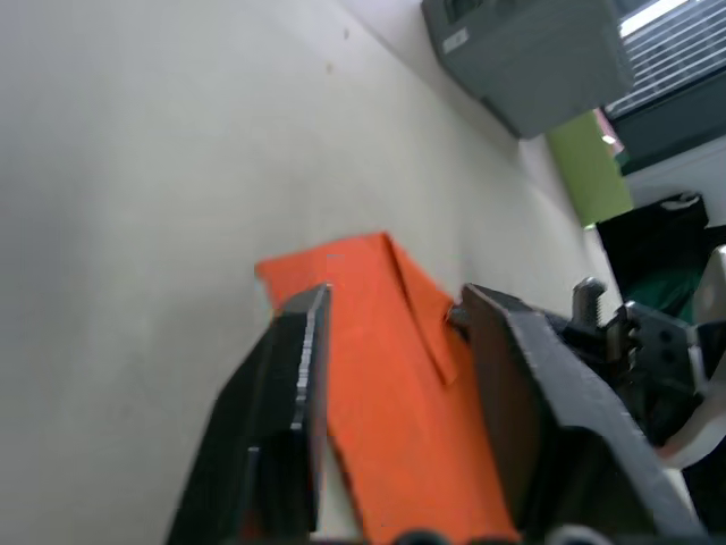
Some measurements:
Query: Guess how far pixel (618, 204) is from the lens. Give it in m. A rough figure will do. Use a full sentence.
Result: The z-distance from the camera to pixel (618, 204) is 0.56 m.
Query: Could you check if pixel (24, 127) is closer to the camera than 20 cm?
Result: Yes.
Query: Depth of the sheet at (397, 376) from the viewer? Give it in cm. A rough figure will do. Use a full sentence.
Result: The depth of the sheet at (397, 376) is 16 cm.
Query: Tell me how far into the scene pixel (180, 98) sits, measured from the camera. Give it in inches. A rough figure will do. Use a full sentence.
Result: In this image, the depth of pixel (180, 98) is roughly 5 in.
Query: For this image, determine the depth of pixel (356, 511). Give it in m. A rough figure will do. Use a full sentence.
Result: Pixel (356, 511) has a depth from the camera of 0.13 m.
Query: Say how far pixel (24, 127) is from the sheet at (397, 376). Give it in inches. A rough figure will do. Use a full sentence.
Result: From pixel (24, 127) to the sheet at (397, 376) it is 5 in.
